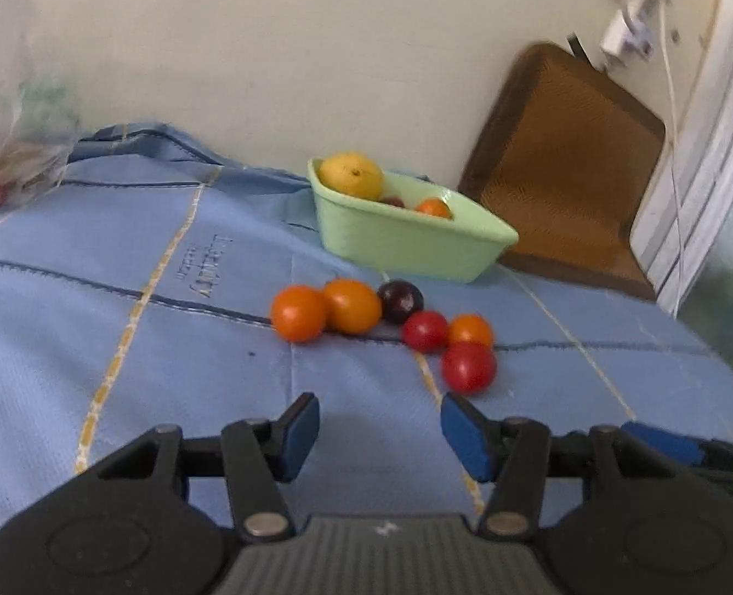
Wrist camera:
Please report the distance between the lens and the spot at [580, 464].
About 8.6 centimeters
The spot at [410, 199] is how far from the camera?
About 43.7 centimeters
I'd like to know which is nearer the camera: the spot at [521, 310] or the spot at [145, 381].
The spot at [145, 381]
